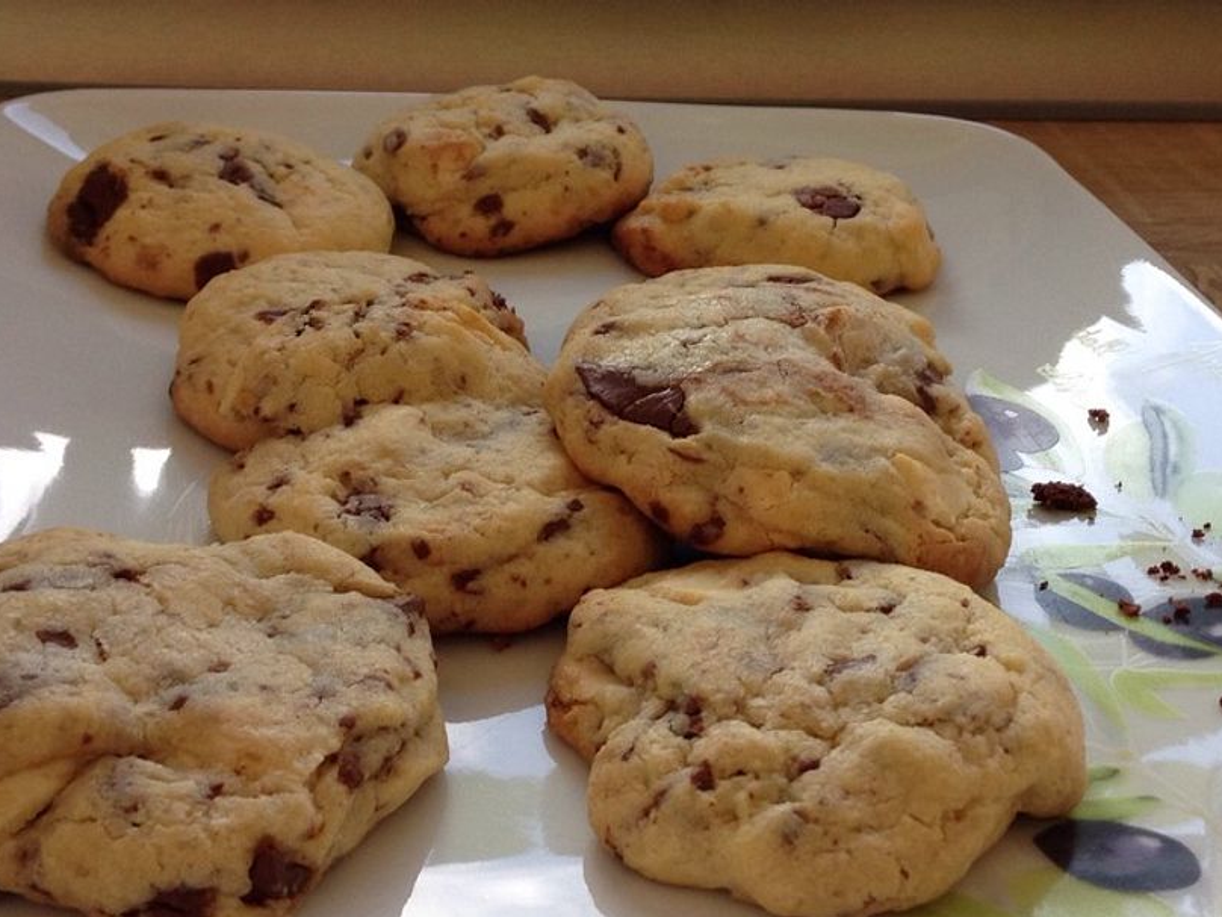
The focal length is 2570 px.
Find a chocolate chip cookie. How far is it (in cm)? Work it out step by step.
Pixel: (809, 730)
Edge pixels: (546, 707), (1082, 752)
Apparent span = sqrt((1082 - 546)**2 + (752 - 707)**2) = 538 px
Physical span ~ 8.1 cm
Distance from the camera = focal length * physical span / apparent span = 2570 * 8.1 / 538 = 38.7 cm
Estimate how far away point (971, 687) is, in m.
0.387
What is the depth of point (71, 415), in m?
0.467
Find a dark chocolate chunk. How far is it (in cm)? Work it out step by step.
Pixel: (637, 398)
Edge pixels: (575, 369), (696, 427)
Apparent span = sqrt((696 - 575)**2 + (427 - 369)**2) = 134 px
Physical span ~ 2.3 cm
Distance from the camera = focal length * physical span / apparent span = 2570 * 2.3 / 134 = 44.1 cm
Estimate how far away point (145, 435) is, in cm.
46.8
